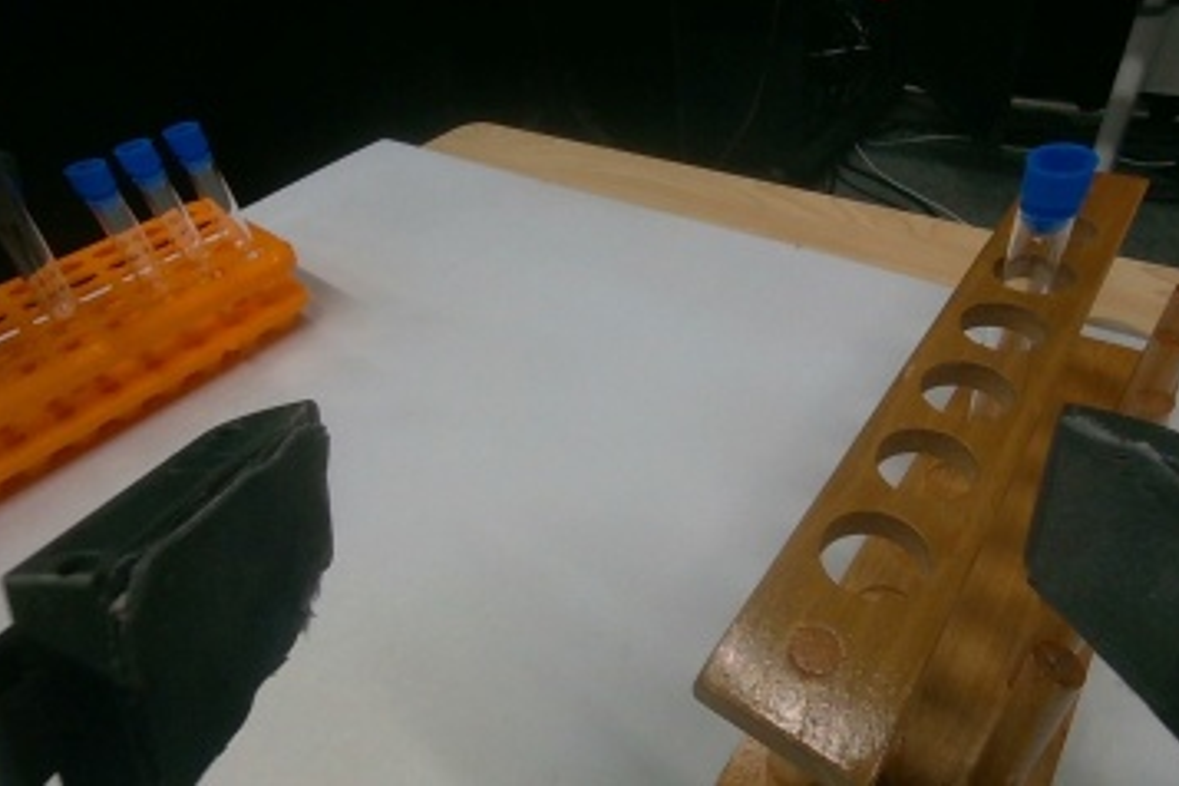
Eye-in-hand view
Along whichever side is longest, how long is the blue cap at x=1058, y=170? Around 2.2 cm.
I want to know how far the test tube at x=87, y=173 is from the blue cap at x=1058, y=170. Around 36.7 cm.
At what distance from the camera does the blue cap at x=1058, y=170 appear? Around 18.8 cm.
